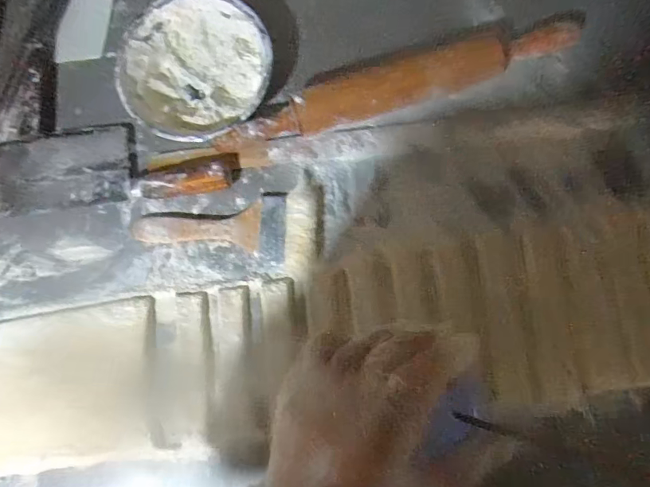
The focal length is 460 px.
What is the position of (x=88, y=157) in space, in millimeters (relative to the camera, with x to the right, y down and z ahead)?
(-254, -93, 492)

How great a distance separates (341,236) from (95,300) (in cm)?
26.2

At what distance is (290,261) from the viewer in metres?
0.474

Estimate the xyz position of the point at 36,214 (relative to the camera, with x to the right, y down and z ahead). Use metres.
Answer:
(-0.310, -0.031, 0.489)

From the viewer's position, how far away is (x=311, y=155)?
48.0cm

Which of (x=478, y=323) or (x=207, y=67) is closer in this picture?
(x=478, y=323)

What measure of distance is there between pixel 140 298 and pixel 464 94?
392 millimetres

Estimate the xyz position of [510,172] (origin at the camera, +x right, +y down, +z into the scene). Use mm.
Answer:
(189, -73, 470)

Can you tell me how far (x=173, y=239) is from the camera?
483 millimetres

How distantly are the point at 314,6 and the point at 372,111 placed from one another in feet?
0.560

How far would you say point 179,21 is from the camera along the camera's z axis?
490 millimetres

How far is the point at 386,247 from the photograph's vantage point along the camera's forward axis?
0.477 m

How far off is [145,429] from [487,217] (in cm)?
40.6

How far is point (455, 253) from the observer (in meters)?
0.466

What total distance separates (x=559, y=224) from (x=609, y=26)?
0.203 meters

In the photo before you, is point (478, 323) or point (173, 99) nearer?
point (478, 323)

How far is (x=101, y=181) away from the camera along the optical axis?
0.488 m

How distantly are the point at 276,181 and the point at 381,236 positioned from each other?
125mm

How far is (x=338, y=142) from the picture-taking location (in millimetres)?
486

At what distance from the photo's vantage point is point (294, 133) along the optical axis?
0.472 metres
